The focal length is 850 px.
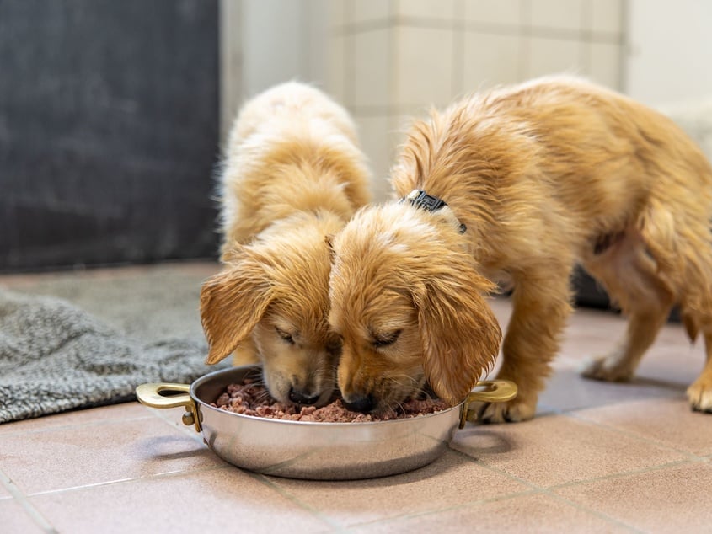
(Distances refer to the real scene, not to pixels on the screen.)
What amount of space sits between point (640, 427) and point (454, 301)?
890 mm

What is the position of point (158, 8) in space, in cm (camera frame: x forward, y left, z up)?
(600, 138, 181)

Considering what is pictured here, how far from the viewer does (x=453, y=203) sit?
2370 mm

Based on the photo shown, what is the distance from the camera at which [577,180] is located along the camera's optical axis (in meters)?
2.64

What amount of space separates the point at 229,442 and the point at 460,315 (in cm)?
64

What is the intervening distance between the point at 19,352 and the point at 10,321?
397mm

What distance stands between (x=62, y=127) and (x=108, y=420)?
147 inches

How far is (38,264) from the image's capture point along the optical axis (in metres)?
5.87

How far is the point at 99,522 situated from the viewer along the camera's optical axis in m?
1.76

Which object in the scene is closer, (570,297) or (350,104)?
(570,297)

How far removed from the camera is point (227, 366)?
3.10 meters

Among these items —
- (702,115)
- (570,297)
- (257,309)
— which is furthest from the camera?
(702,115)

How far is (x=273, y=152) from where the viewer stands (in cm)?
279

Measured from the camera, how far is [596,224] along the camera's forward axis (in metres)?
2.74

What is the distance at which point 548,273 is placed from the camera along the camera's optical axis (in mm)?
2536

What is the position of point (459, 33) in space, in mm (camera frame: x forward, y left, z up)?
(5379, -655, 1477)

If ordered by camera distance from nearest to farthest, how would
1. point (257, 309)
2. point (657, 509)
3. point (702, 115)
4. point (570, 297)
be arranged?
point (657, 509)
point (257, 309)
point (570, 297)
point (702, 115)

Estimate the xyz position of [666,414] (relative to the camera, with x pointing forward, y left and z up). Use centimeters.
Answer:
(272, -99, -47)

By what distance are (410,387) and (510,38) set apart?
387 centimetres

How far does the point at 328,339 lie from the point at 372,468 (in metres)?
0.40

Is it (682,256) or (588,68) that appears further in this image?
(588,68)

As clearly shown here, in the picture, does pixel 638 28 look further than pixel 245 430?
Yes

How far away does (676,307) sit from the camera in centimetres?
440
